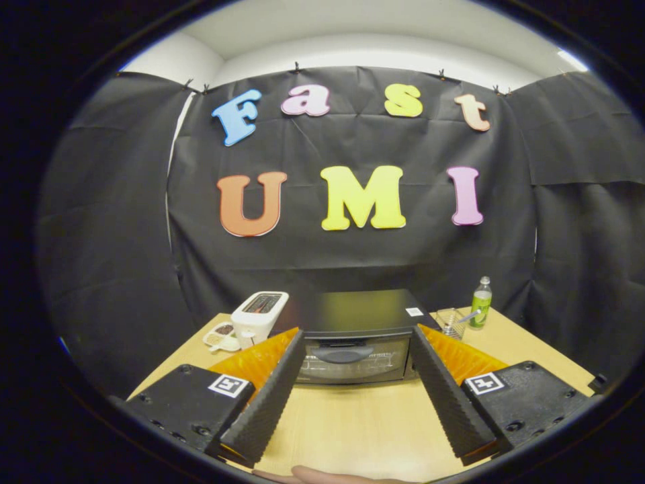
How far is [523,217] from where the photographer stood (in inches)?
31.41

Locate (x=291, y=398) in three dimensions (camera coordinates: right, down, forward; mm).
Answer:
(-88, 394, 366)

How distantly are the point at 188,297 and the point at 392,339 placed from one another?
37.18 inches

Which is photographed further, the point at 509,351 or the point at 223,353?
the point at 223,353

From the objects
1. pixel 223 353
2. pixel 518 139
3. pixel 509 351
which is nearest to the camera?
pixel 509 351

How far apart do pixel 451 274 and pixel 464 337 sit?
0.42 m

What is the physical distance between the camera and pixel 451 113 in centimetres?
84.3

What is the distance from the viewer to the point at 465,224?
84.5cm

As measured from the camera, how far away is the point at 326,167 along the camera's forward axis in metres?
0.92

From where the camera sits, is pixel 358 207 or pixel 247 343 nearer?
pixel 247 343

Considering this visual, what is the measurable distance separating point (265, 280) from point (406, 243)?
2.022ft

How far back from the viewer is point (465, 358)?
7.8 centimetres

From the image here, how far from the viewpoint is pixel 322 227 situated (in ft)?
2.96

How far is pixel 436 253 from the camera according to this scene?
2.818ft

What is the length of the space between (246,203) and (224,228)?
0.509 ft

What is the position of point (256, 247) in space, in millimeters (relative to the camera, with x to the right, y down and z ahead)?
(-278, 22, 895)

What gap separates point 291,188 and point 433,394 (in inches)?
36.69

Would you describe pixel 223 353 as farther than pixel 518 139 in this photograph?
No

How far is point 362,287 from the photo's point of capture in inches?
34.61

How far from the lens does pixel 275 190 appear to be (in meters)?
0.91

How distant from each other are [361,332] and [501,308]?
99.9 cm

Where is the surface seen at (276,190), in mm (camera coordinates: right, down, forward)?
(-202, -251, 913)

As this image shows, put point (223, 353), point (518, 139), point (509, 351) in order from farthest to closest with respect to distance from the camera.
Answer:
point (518, 139) > point (223, 353) > point (509, 351)
